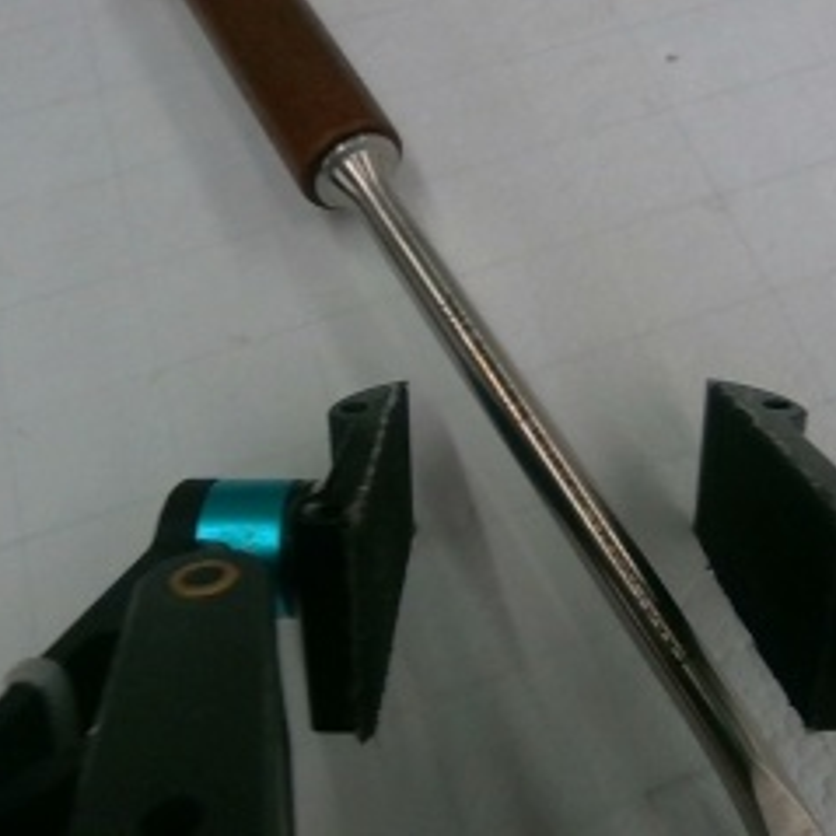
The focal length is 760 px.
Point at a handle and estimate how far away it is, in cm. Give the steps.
Position in the image: (316, 110)
Edge pixels: (253, 104), (338, 48)
Span in the image = sqrt((338 - 253)^2 + (104 - 48)^2) = 102 px
Actual span ≈ 1.6 cm
Distance from the camera = focal length * actual span / span in the image = 760 * 1.6 / 102 = 11.9 cm
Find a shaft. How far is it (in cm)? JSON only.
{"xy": [362, 159], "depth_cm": 11.5}
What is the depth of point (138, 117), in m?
0.135
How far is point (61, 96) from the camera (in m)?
0.137
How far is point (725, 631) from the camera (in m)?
0.103
